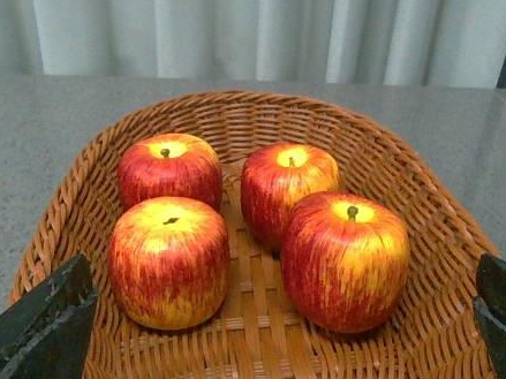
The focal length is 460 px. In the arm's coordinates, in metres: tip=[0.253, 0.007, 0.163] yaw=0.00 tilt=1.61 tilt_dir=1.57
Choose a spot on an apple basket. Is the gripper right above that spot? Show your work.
Apple basket: at (259, 341)
Spot straight below the gripper: below the picture
Error right in the picture ≈ 0.009 m
Error up in the picture ≈ 0.098 m
Picture right, in the arm's axes = (cos(yaw), sin(yaw)) = (cos(0.00), sin(0.00)) = (1.000, 0.000)
Picture up, in the arm's axes = (-sin(yaw), cos(yaw)) = (0.000, 1.000)
Move = error right × picture right + error up × picture up = 0.009 × (1.000, 0.000) + 0.098 × (0.000, 1.000) = (0.009, 0.098) m
Goal = tip + move = (0.253, 0.007) + (0.009, 0.098) = (0.262, 0.105) m
Distance to move = √(0.009² + 0.098²) = 0.098 m
Lined up (within 0.02 m)? 0.098 ≥ 0.02, so no
